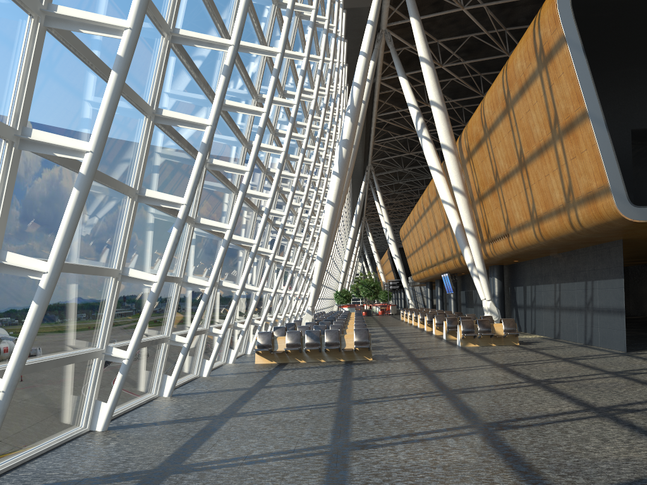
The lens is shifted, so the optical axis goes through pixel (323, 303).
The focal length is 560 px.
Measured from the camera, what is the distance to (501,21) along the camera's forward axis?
107 ft

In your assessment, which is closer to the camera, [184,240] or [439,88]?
[184,240]

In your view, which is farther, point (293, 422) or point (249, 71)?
point (249, 71)

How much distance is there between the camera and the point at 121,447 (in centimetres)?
674

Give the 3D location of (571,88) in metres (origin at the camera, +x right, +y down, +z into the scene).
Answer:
(5.21, -4.51, 11.71)

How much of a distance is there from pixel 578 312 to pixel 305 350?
9226 mm

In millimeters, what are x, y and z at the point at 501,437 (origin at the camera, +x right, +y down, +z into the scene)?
(2089, 1581, 6520)

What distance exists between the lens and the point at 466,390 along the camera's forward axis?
985 centimetres

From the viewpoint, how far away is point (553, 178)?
13.9m

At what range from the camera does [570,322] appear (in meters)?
18.7

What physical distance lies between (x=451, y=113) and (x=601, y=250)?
36.1m

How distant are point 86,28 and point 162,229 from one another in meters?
4.34

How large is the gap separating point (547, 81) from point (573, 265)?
7433 millimetres

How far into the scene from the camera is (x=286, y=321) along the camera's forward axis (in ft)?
95.9

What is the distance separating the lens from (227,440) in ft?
22.6

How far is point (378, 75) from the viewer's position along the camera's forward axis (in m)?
32.0

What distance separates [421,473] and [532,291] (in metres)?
19.0

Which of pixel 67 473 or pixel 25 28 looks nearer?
pixel 25 28

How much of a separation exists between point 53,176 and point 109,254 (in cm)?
176

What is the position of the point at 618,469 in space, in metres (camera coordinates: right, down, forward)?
(2.76, 1.56, 5.22)

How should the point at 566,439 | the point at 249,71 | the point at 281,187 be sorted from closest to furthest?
the point at 566,439, the point at 249,71, the point at 281,187

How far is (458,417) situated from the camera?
25.3 ft

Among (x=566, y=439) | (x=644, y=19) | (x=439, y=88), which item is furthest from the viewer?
(x=439, y=88)
